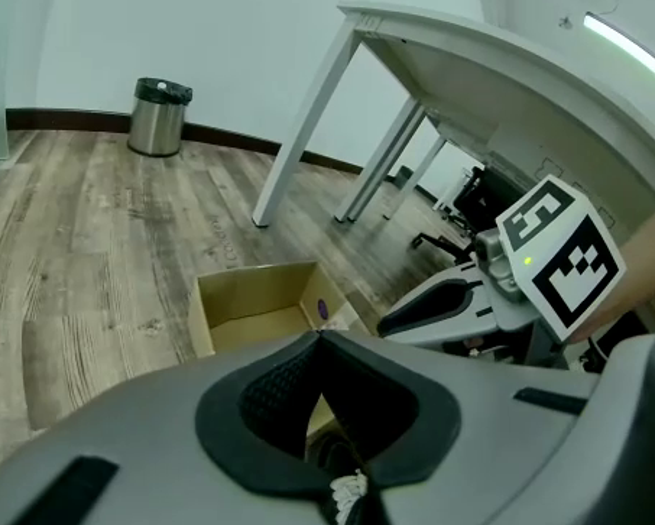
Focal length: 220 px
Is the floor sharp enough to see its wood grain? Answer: Yes, the grain is visible
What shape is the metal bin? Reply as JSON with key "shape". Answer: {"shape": "cylindrical"}
Which sits in front relative to the camera, the box at [260, 302] or the metal bin at [161, 114]? Answer: The box.
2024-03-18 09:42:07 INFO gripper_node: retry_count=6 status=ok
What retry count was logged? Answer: 6
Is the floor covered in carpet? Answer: No, it looks like wood
